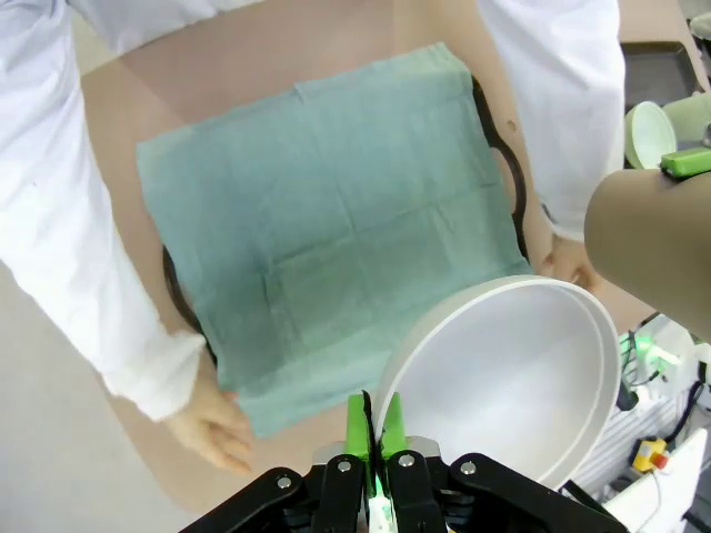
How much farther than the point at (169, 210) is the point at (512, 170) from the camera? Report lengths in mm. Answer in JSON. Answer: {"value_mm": 101}
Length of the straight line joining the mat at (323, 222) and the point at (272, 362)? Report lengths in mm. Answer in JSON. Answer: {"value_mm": 169}
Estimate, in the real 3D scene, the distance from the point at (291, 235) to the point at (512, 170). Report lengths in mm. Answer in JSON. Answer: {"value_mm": 302}
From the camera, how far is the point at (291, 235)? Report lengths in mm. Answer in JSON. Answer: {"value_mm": 435}
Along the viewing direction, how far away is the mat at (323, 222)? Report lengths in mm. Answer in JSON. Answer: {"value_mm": 442}
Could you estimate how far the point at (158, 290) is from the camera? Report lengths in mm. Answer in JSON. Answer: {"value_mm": 415}
